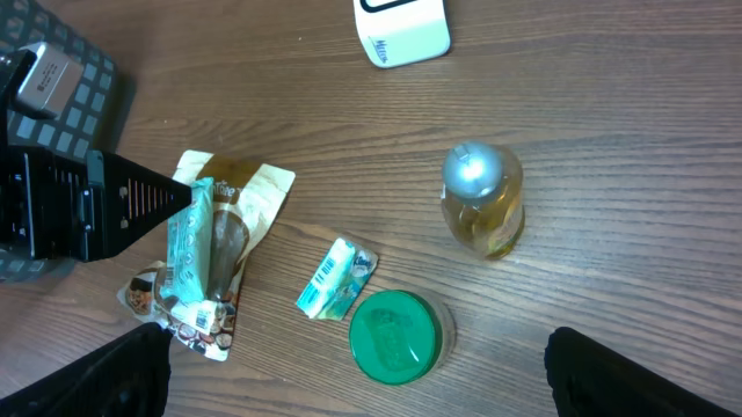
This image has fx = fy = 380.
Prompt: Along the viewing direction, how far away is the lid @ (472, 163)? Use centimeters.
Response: 19.1 centimeters

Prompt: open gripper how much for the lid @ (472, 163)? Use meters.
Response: 0.030 meters

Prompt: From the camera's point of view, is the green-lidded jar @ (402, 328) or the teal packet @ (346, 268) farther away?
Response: The teal packet

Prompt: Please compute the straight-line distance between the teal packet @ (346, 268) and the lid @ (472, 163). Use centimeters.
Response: 17.3 centimeters

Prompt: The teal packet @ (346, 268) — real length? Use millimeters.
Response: 76 millimeters

